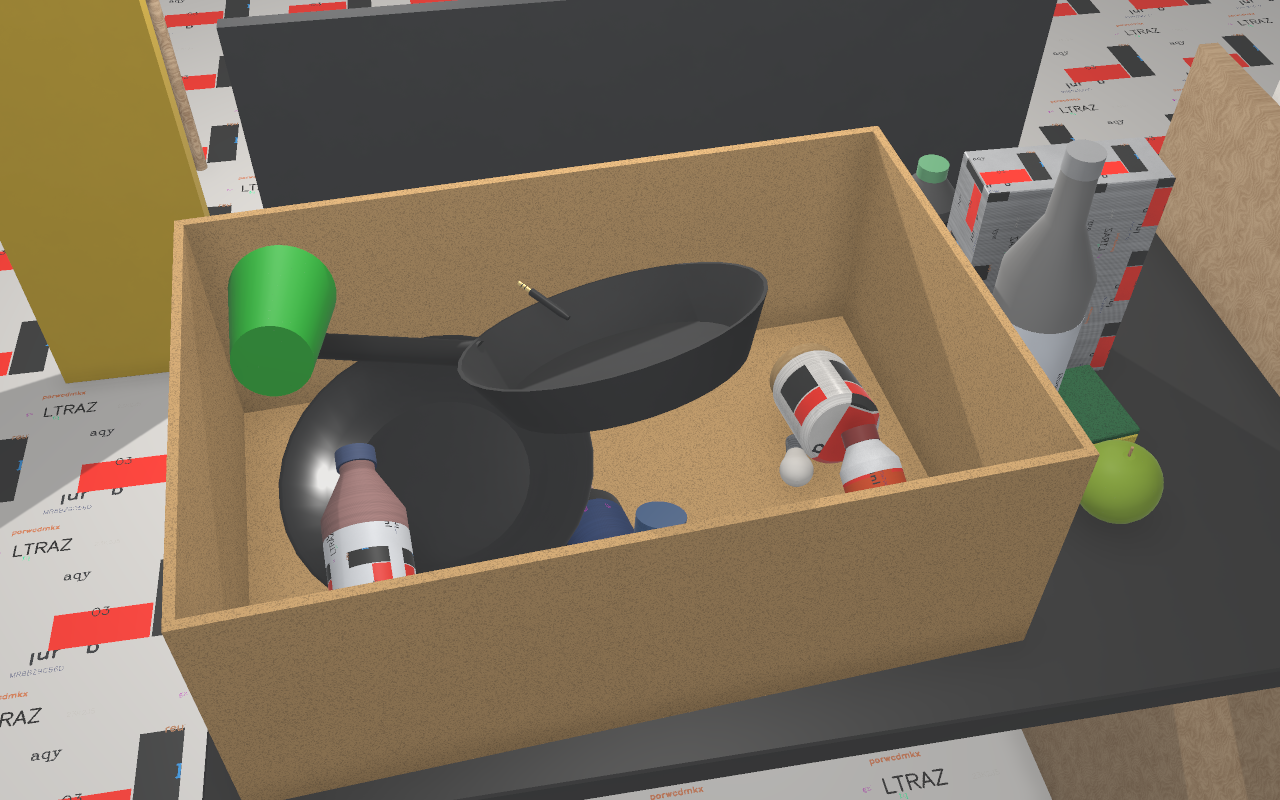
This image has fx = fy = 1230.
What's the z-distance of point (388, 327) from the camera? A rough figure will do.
Approximately 111 cm

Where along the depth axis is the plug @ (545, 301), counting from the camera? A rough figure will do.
Approximately 102 cm

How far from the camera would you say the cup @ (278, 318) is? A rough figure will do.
Approximately 89 cm

